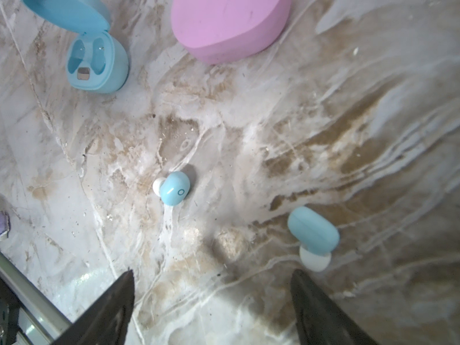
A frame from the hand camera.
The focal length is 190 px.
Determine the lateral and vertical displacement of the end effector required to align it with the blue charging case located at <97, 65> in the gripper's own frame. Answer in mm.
It's 84 millimetres to the left and 88 millimetres up.
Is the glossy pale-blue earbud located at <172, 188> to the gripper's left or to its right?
My answer: left.
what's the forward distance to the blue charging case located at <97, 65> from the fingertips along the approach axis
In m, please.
The blue charging case located at <97, 65>: 0.100 metres.
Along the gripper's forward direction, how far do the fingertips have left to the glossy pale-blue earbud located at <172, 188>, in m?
It's 0.038 metres.
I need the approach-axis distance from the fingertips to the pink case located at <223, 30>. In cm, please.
4.5 centimetres from the fingertips.
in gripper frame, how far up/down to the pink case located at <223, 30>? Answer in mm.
The up/down offset of the pink case located at <223, 30> from the tool axis, in the gripper's frame, is 101 millimetres up.
